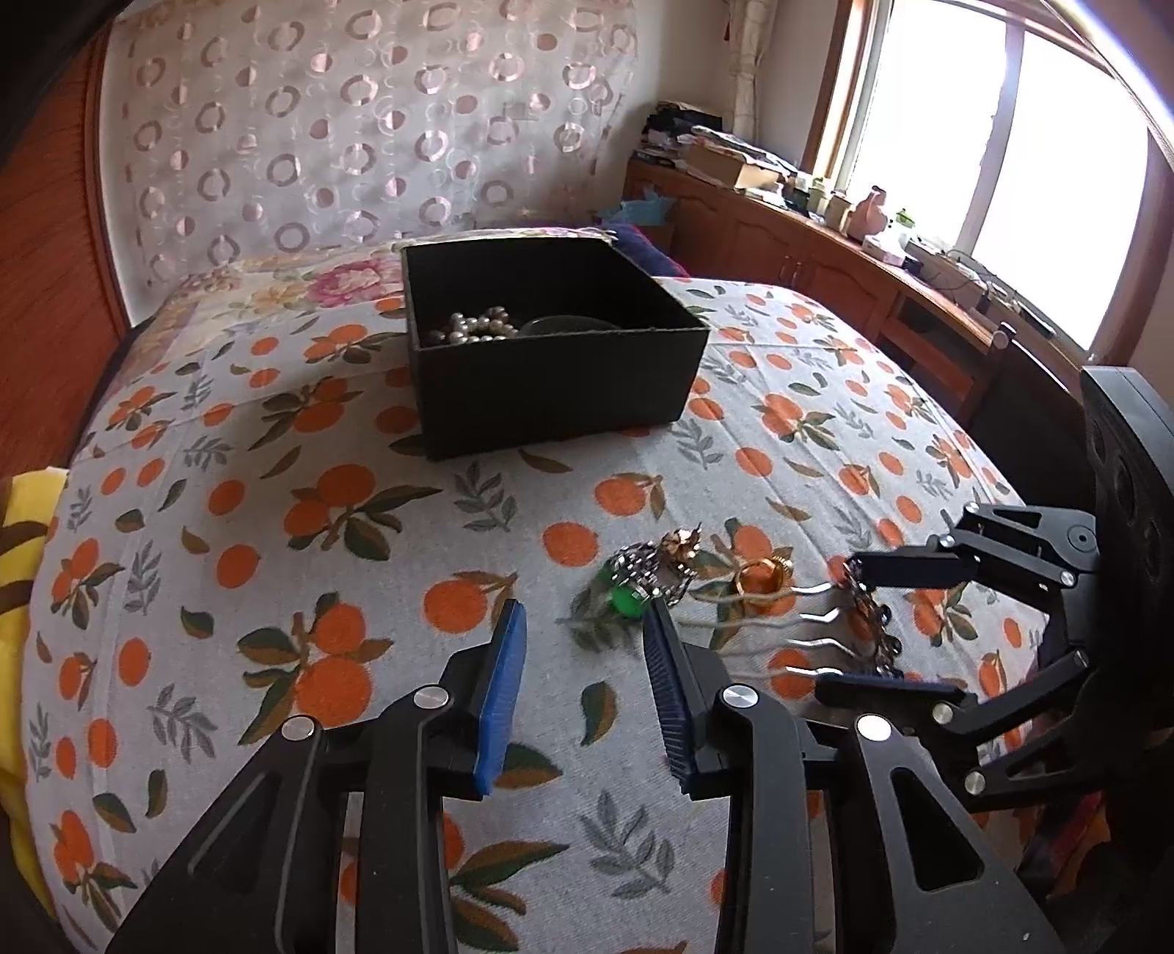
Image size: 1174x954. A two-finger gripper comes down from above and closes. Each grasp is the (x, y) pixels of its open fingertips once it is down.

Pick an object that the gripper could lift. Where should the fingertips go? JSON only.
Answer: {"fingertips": [[649, 564], [708, 533]]}

